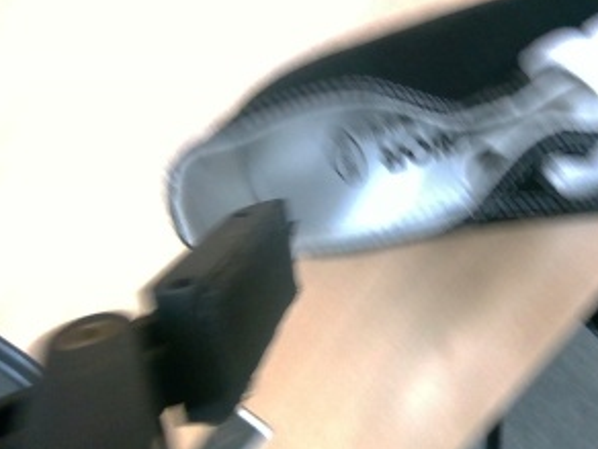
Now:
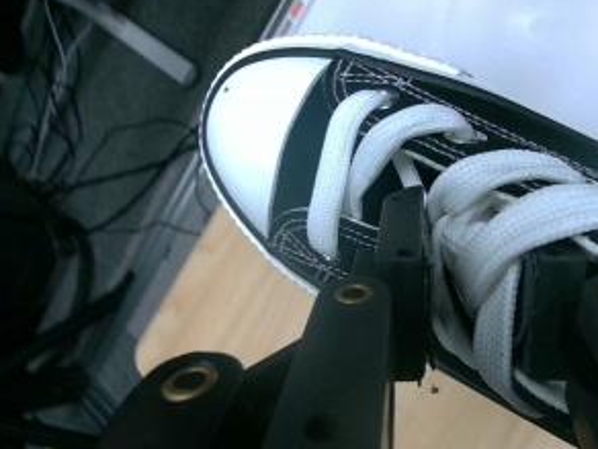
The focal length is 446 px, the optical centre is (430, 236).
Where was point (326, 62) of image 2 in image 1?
out of view
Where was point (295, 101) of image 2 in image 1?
out of view
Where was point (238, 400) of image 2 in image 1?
on the gripper
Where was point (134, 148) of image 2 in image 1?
out of view
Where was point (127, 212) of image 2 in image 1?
out of view
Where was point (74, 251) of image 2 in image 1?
out of view
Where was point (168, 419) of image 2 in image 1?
on the gripper
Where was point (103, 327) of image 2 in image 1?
out of view
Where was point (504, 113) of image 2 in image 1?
out of view
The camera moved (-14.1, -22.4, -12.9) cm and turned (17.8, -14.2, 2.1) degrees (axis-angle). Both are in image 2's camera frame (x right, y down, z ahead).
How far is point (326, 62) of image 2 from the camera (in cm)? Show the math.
In image 1: out of view, so can't triangulate
Estimated depth ≈ 13.3 cm
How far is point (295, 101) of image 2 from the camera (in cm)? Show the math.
In image 1: out of view, so can't triangulate
Estimated depth ≈ 13.5 cm
